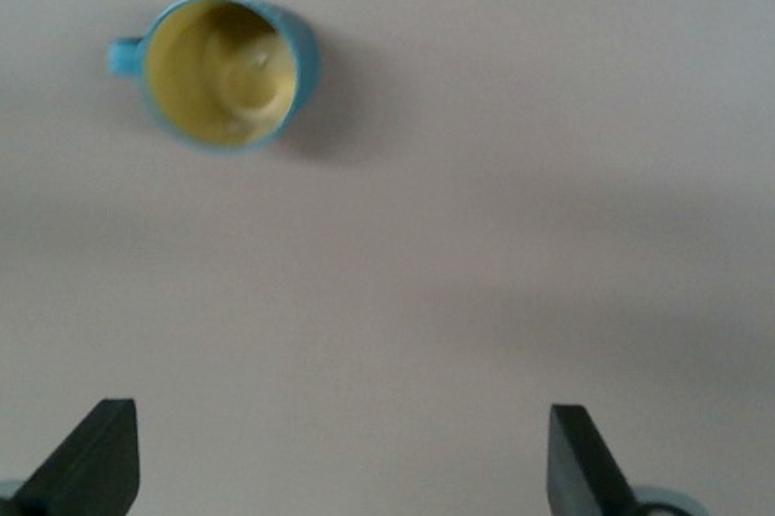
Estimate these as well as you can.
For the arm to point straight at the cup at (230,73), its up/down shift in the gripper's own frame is 8 cm up.
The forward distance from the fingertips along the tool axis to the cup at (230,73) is 30 cm.
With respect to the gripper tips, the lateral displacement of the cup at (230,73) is 9 cm to the left.
